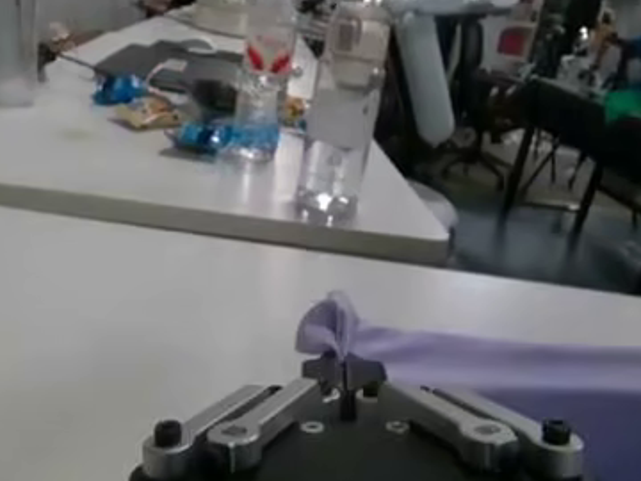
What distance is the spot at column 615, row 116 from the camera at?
Looks like 227.4 centimetres.
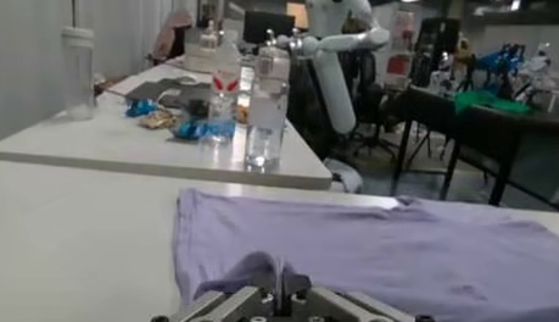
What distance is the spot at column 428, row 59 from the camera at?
Looks like 529.2 centimetres.
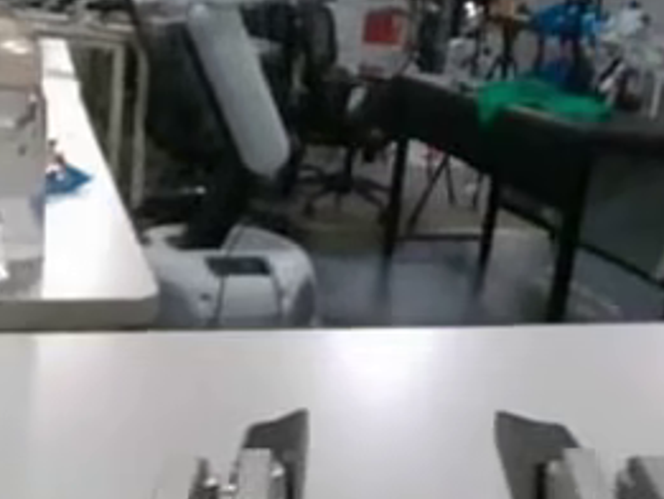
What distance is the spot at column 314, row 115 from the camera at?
Looks like 379.3 centimetres.
